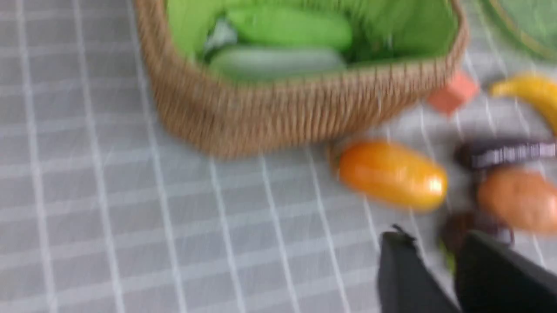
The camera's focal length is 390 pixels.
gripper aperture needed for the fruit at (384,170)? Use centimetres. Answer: Roughly 5.3cm.
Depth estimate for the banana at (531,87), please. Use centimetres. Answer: Roughly 47.6cm.
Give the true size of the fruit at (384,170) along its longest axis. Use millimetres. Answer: Roughly 101mm.
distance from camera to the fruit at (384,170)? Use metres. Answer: Roughly 0.350m.
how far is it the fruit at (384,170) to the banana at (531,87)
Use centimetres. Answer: Roughly 26.3cm.
